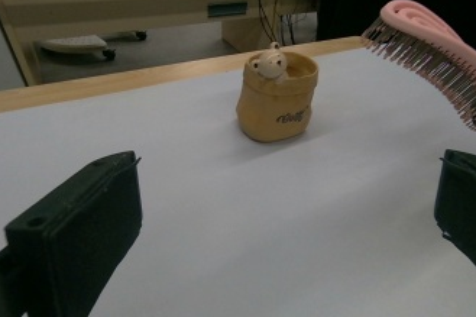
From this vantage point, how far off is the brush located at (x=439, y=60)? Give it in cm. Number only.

20.5

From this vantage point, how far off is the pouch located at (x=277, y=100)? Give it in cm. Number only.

31.5

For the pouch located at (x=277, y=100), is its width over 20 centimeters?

no

